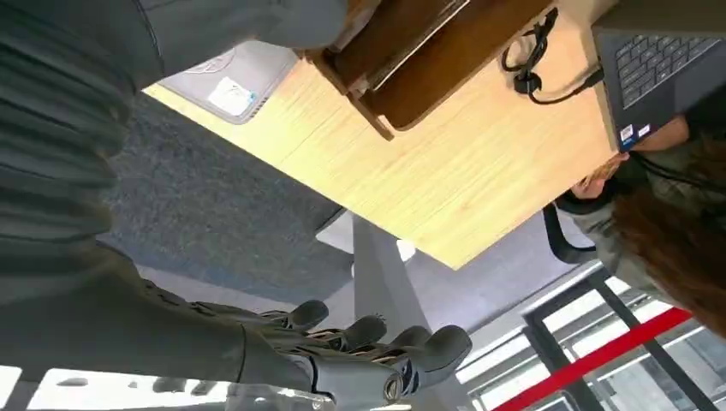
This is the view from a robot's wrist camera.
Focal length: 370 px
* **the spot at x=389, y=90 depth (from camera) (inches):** 8.4
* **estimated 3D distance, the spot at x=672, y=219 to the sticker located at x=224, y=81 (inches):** 27.7
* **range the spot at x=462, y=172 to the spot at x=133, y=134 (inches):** 43.5
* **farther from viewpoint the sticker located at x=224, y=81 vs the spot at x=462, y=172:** spot at x=462, y=172
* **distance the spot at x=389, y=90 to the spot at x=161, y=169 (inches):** 49.5
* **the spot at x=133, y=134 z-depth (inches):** 45.2
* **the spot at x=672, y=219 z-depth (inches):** 23.7
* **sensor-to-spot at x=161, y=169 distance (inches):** 49.4
